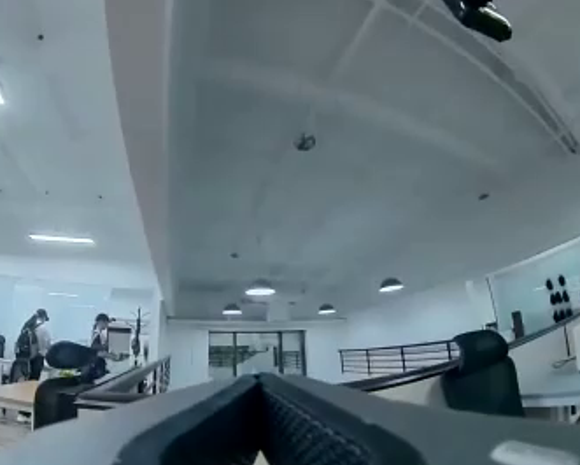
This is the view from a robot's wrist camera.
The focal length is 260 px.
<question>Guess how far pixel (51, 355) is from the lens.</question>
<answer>0.79 m</answer>
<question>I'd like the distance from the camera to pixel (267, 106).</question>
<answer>2.78 m</answer>
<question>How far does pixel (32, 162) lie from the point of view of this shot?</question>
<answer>2.72 m</answer>
